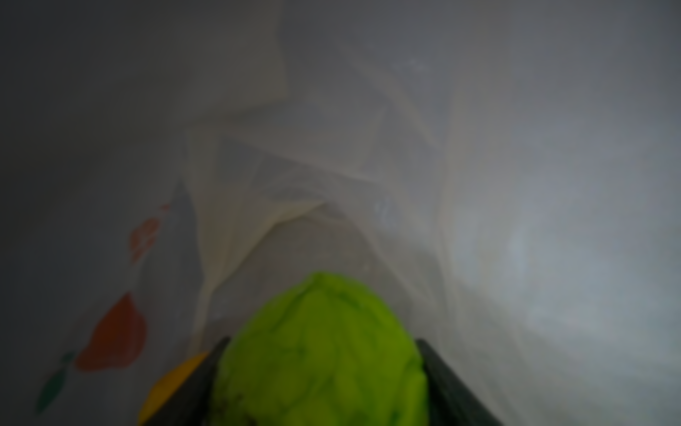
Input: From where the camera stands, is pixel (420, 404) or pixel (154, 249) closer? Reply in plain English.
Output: Pixel (420, 404) sits closer.
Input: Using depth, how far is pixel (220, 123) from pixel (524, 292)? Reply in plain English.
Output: My estimate is 262 millimetres.
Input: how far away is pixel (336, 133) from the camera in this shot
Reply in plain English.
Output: Roughly 195 millimetres from the viewpoint.
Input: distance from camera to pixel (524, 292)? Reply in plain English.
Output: 130 millimetres, roughly.
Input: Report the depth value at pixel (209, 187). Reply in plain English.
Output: It's about 205 millimetres away.
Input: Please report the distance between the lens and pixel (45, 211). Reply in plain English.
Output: About 244 millimetres.
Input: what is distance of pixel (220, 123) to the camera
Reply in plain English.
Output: That's 229 millimetres.
